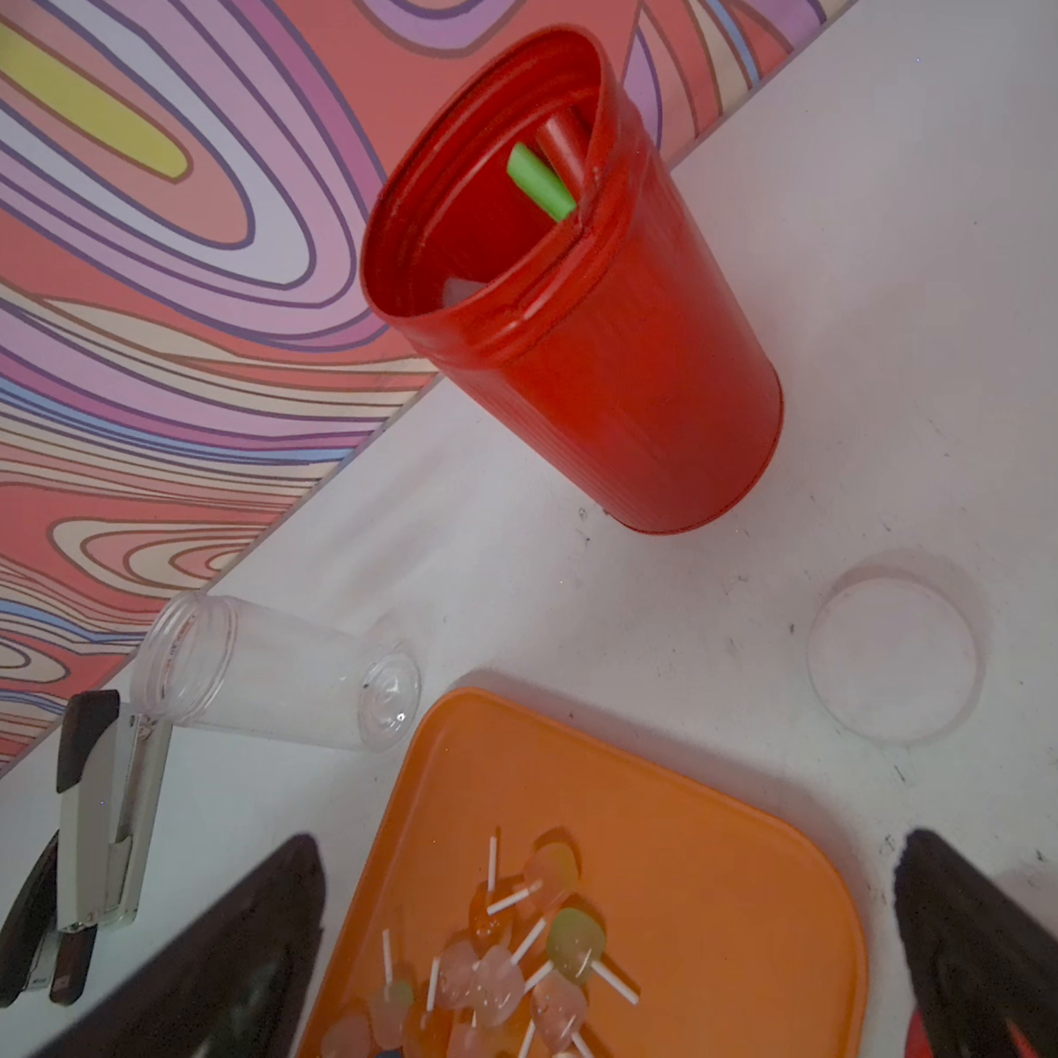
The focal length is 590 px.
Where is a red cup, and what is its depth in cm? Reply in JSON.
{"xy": [599, 343], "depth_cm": 18.8}
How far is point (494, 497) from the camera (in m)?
0.370
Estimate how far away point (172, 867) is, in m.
0.404
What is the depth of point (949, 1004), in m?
0.082
